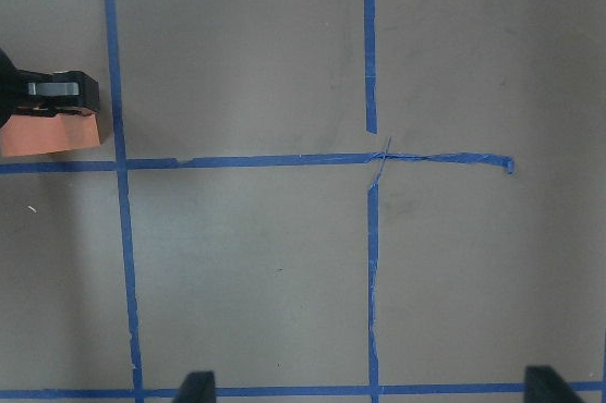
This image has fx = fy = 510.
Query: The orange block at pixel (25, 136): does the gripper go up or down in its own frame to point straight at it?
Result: up
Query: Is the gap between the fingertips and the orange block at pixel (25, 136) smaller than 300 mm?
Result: no
